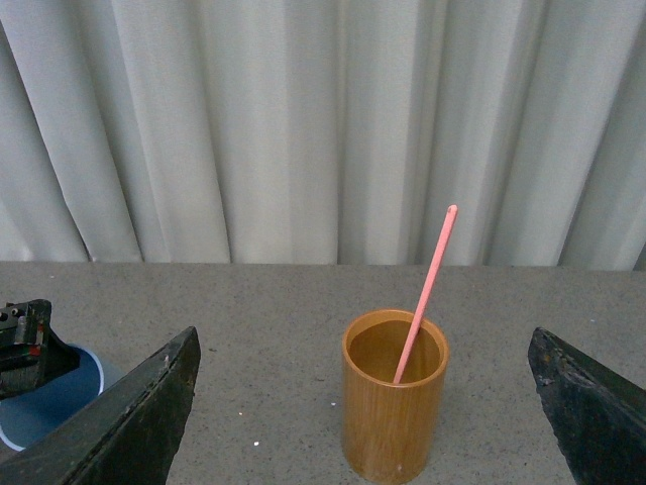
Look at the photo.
**The orange-brown cylindrical holder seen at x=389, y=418 — left of the gripper or not? Reply YES or NO.**
NO.

**If the end effector travels 39 centimetres straight along where it's pointed, does it stop short of the slim pink chopstick? Reply YES or NO.**
NO.

**Which way, and how far, should the hand shift sideways to be centered on the slim pink chopstick?**
8.0 centimetres right.

**Distance from the jaw tips to the orange-brown cylindrical holder along the approach axis?**
About 11.3 centimetres.

